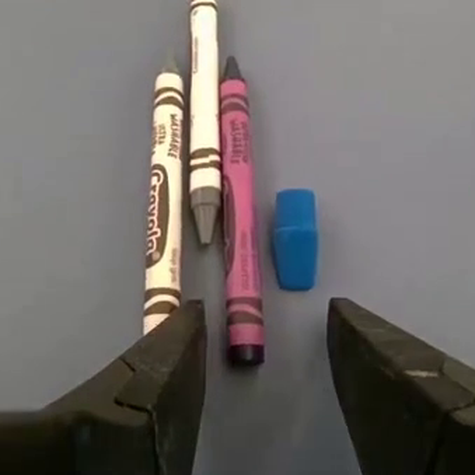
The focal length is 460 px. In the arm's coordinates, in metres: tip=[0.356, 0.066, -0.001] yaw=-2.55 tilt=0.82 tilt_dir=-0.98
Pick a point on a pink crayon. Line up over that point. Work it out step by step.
Pink crayon: at (237, 209)
Spot straight below the gripper: (265, 327)
Offset right in the picture ~ -0.006 m
Offset up in the picture ~ 0.028 m
Picture right, in the arm's axes = (cos(yaw), sin(yaw)) = (cos(-2.55), sin(-2.55)) = (-0.830, -0.558)
Picture up, in the arm's axes = (-sin(yaw), cos(yaw)) = (0.558, -0.830)
Move = offset right * picture right + offset up * picture up = -0.006 * (-0.830, -0.558) + 0.028 * (0.558, -0.830) = (0.021, -0.020) m
Target = tip + move = (0.356, 0.066) + (0.021, -0.020) = (0.377, 0.046) m
Length of the move = sqrt(0.021**2 + (-0.020)**2) = 0.029 m
Lined up before the move (within 0.02 m)? 0.029 >= 0.02, so no
